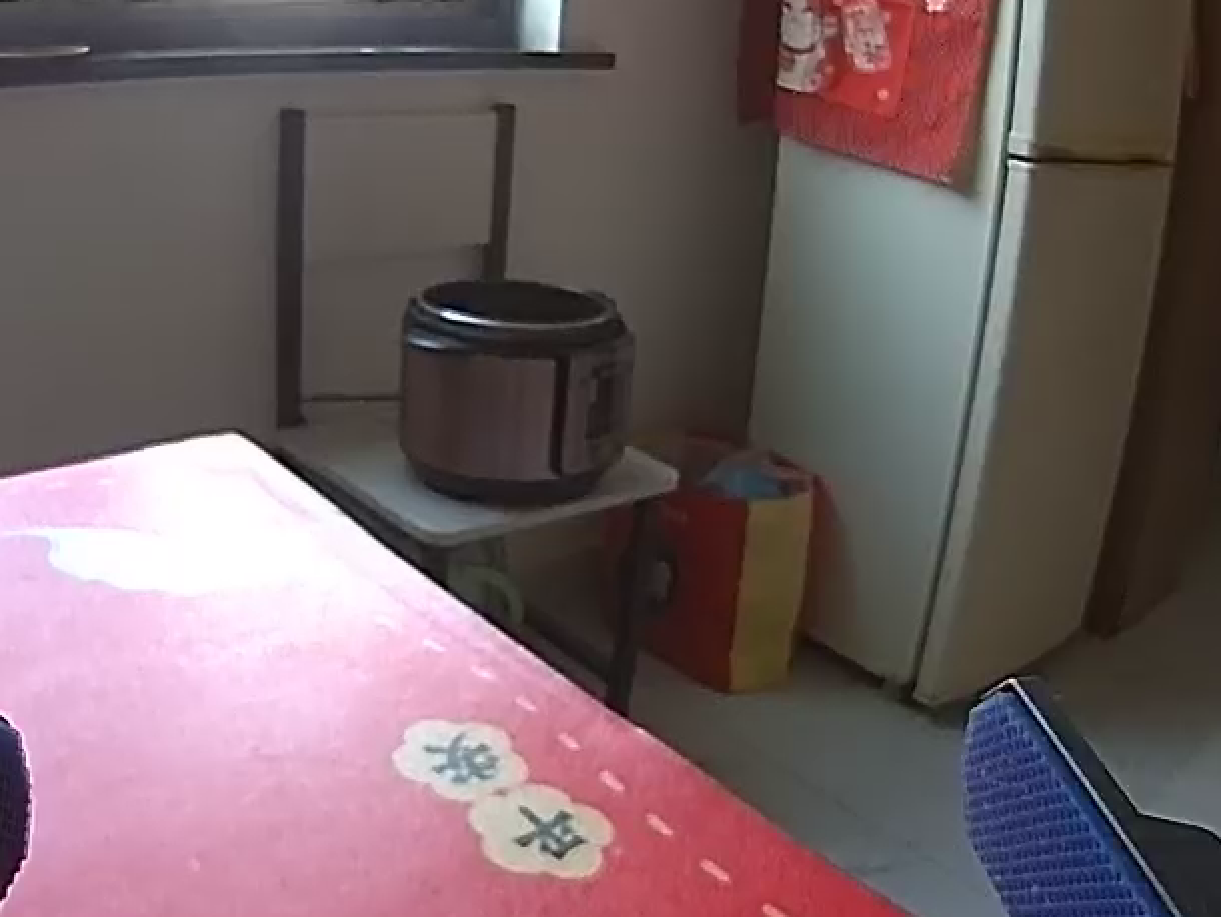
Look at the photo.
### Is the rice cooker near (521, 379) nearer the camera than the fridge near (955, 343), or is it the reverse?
The rice cooker

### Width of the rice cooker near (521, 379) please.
About 27 centimeters

